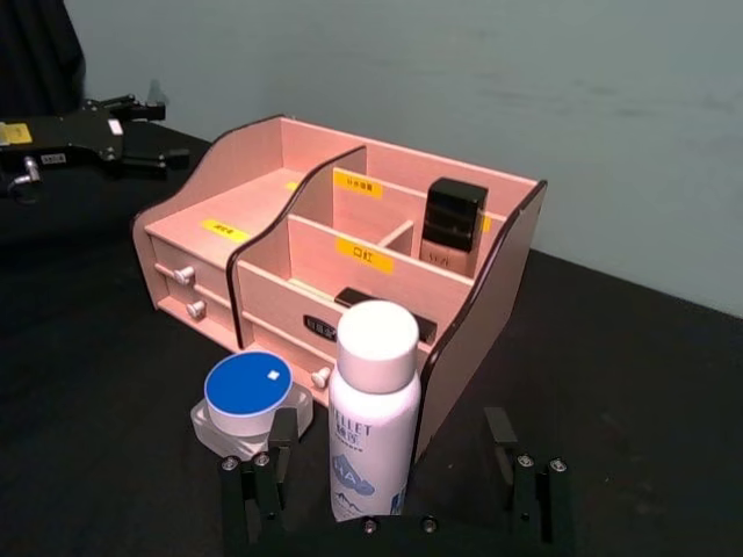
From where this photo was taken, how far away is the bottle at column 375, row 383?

~19.4 cm

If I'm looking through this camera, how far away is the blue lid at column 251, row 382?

~28.2 cm

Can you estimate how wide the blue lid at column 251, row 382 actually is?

~5.2 cm

